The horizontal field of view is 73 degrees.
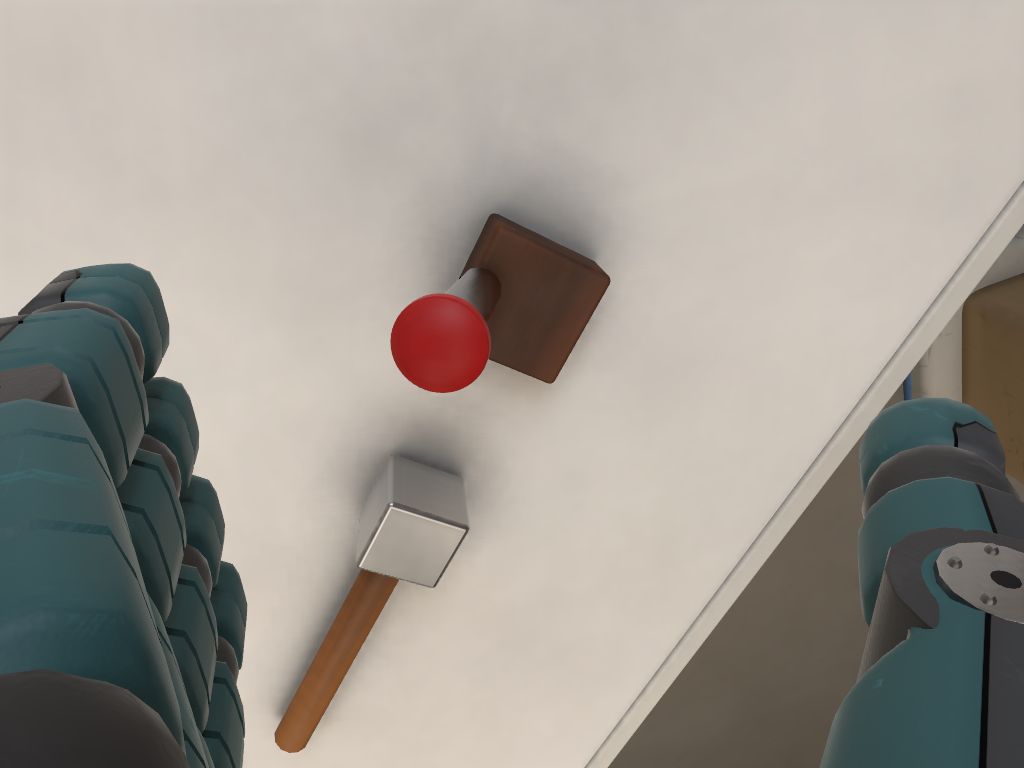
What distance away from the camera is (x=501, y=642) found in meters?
0.446

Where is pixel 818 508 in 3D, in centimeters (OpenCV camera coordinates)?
(73.7, 30.0, 165.5)

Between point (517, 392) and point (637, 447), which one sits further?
point (637, 447)

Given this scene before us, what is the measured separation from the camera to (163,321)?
15.5 cm

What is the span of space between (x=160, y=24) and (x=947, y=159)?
36.9 cm

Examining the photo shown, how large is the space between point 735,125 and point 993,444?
0.727ft

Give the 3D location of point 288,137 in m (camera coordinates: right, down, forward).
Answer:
(-0.096, -0.106, 0.297)

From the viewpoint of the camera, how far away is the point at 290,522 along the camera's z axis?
0.382 metres

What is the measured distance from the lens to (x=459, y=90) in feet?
0.982

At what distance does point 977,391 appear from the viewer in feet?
2.174

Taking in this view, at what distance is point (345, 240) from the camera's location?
0.320 metres

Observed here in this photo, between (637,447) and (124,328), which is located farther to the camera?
(637,447)

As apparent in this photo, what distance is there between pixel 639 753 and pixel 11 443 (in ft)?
7.186

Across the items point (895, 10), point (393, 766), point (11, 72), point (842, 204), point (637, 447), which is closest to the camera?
point (11, 72)

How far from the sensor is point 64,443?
78mm

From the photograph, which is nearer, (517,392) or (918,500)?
(918,500)

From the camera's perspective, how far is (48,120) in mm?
280

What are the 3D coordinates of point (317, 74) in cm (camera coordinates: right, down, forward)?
(-8.2, -13.0, 28.8)

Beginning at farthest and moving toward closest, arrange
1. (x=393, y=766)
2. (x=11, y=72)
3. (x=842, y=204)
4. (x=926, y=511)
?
1. (x=393, y=766)
2. (x=842, y=204)
3. (x=11, y=72)
4. (x=926, y=511)

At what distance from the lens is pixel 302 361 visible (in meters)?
0.342

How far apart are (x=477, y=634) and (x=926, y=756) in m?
0.384

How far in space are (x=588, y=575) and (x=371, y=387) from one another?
187mm

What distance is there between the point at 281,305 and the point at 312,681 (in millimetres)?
228
